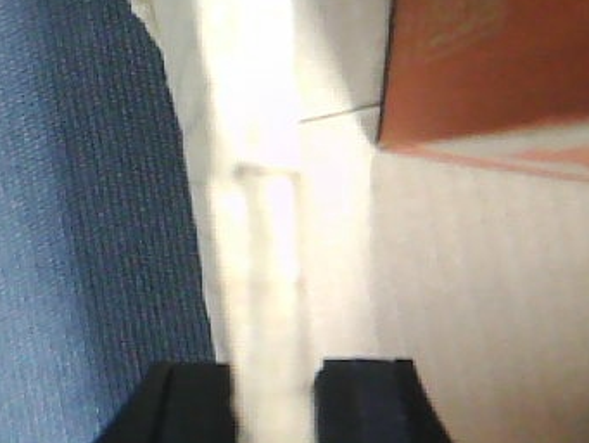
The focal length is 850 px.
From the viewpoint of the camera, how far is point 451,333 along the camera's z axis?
0.875 feet

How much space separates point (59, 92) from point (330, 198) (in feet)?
0.288

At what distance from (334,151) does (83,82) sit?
0.258ft

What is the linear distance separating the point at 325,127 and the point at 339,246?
0.120ft

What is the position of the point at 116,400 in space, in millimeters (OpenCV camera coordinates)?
(-54, 54, 262)

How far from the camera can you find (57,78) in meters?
0.252

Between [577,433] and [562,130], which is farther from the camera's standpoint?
[577,433]

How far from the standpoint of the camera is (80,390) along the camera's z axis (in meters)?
0.260

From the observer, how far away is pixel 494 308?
0.270 m

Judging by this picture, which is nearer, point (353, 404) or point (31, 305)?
point (353, 404)

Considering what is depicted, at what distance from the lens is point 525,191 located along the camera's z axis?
0.266 m

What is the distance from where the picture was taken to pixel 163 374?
4.15 inches

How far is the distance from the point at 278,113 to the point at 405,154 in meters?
0.177

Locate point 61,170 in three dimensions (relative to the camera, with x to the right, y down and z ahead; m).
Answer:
(-0.070, -0.015, 0.254)

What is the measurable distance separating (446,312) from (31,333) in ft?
0.414

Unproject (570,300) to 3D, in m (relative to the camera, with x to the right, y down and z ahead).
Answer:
(0.087, 0.025, 0.274)

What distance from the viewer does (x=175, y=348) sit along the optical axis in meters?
0.262

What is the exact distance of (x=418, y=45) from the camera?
0.225 meters

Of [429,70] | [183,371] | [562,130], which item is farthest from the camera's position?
[429,70]

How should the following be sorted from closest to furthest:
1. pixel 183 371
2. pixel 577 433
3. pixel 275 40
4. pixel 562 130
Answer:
1. pixel 275 40
2. pixel 183 371
3. pixel 562 130
4. pixel 577 433

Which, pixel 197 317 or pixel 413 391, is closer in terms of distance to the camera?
pixel 413 391

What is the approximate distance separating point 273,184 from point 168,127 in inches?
6.94

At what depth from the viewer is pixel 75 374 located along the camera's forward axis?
25.9 centimetres
